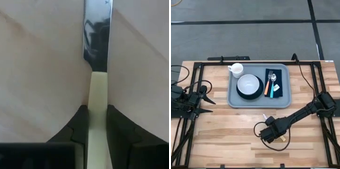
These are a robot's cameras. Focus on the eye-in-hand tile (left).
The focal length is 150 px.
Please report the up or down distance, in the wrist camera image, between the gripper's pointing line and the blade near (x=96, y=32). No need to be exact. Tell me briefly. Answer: Roughly 53mm up.
